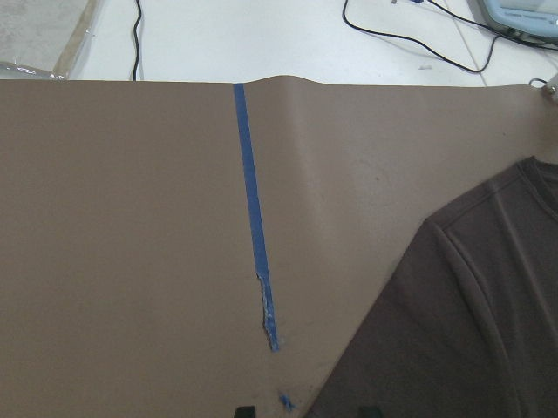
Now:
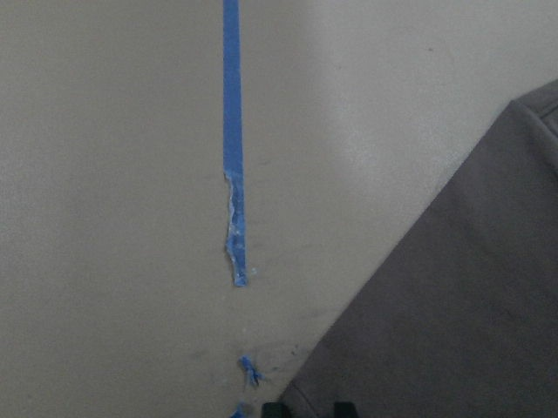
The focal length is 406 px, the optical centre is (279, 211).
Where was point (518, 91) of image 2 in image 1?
[430, 210]
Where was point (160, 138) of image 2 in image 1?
[211, 249]
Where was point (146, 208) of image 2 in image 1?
[209, 301]
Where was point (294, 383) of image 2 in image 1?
[312, 408]
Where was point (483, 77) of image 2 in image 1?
[409, 200]
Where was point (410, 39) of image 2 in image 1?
[364, 171]
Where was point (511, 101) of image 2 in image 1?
[426, 218]
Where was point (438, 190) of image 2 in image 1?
[385, 281]
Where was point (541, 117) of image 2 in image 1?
[443, 229]
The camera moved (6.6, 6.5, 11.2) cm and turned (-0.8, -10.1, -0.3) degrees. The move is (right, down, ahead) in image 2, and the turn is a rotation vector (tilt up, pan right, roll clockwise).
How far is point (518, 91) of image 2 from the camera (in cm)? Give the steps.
Match in image 1: (430, 210)
Lens distortion: small
With the camera's turn undone = (430, 210) rotated by (0.8, 10.1, 0.3) degrees = (518, 205)
Shift in y = 205 − 91 = 114 px
Pixels from centre = 205 − 211 = -6 px
Depth = (focal length × move down − pixels from centre × move ahead) ÷ shift = (406 × 6.5 − (-6) × 11.2) ÷ 114 = (2639 − (-67.2)) ÷ 114 = 2706.2 ÷ 114 = 23.7 cm
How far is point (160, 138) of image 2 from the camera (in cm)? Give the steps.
Match in image 1: (211, 249)
Lens distortion: small
With the camera's turn undone = (211, 249) rotated by (0.8, 10.1, 0.3) degrees = (283, 243)
Shift in x = 283 − 160 = 123 px
Pixels from centre = 283 − 279 = 4 px
Depth = (focal length × move right − pixels from centre × move ahead) ÷ shift = (406 × 6.6 − 4 × 11.2) ÷ 123 = (2679.6 − 44.8) ÷ 123 = 2634.8 ÷ 123 = 21.4 cm
